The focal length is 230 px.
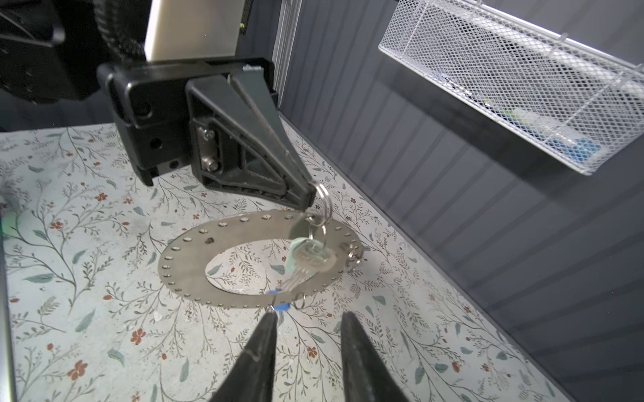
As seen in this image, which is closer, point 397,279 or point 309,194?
point 309,194

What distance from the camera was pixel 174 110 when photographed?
120 mm

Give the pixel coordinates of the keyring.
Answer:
(328, 206)

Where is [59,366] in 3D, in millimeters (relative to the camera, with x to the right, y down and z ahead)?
(-316, 204, 285)

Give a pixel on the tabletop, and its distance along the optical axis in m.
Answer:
[87,278], 0.355 m

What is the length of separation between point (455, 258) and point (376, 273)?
0.237 meters

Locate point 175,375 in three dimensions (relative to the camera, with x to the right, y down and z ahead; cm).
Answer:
(-18.6, 23.4, 31.2)

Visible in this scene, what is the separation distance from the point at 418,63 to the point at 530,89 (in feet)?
0.574

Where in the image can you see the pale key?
(309, 259)

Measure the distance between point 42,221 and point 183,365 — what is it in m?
0.344

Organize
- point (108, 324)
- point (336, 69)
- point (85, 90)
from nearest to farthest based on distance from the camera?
point (85, 90) → point (108, 324) → point (336, 69)

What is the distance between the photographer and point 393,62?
568mm

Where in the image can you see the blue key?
(280, 307)

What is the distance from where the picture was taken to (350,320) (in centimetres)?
8.8

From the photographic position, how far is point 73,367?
0.289 m

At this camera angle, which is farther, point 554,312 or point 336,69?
point 336,69

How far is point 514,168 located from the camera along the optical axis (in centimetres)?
45.6

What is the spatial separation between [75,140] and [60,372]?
46.5 centimetres

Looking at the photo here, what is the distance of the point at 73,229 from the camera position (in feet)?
1.297

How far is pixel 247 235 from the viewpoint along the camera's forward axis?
13.3 centimetres

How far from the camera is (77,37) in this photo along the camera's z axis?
0.510ft
